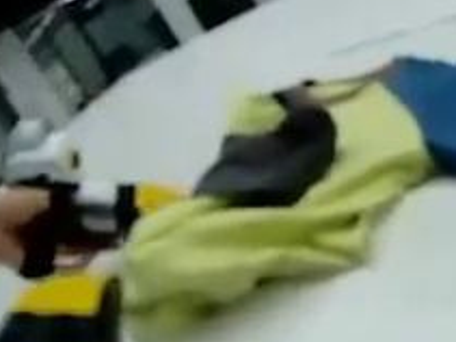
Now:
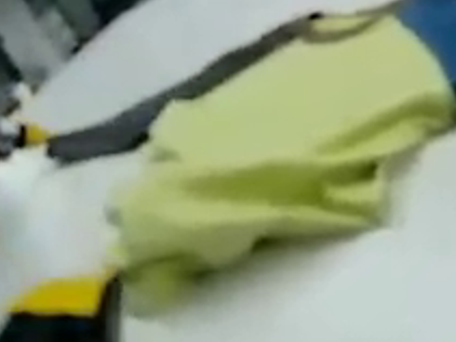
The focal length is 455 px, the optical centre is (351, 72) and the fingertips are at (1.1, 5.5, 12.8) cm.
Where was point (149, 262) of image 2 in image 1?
[159, 299]
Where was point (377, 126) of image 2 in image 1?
[361, 181]
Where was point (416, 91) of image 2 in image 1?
[396, 150]
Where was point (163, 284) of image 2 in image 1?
[172, 319]
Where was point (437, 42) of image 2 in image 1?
[416, 105]
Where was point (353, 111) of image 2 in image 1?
[342, 167]
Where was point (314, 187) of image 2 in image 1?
[306, 232]
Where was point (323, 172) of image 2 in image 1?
[314, 220]
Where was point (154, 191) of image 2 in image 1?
[165, 233]
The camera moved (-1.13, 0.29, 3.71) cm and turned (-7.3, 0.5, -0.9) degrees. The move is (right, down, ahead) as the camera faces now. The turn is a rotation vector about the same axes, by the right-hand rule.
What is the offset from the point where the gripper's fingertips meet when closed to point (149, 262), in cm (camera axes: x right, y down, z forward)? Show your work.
Same point in image 1: (159, 299)
Lens distortion: too large to triangulate
Estimated depth ≈ 23.0 cm
Right of the camera ≈ -11.8 cm
Down from the camera ≈ 11.1 cm
Offset = (right, down, depth) − fingertips = (-11.8, 11.1, 23.0) − (1.1, 5.5, 12.8) = (-12.9, 5.6, 10.2) cm
Would the fingertips close on that exact spot? no
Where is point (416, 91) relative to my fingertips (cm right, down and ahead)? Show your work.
Same point in image 1: (396, 150)
Lens distortion: small
Corrected for the turn = (396, 150) rotated by (7.3, -0.5, 0.9) degrees = (391, 92)
Shift in x = 391 − 416 = -25 px
Pixels from centre = 391 − 351 = 40 px
Depth = (focal length × move right − pixels from centre × move ahead) / shift = (455 × (-1.13) − 40 × 3.71) / (-25) = (-514.15 − 148.4) / (-25) = -662.55 / (-25) = 26.5 cm
Right of the camera = (x − centre x) × depth / focal length = (416 − 351) × 26.5 / 455 = 3.8 cm
Down from the camera = (y − centre y) × depth / focal length = (91 − 72) × 26.5 / 455 = 1.1 cm
Offset = (right, down, depth) − fingertips = (3.8, 1.1, 26.5) − (1.1, 5.5, 12.8) = (2.7, -4.4, 13.7) cm
Would the fingertips close on that exact spot? no
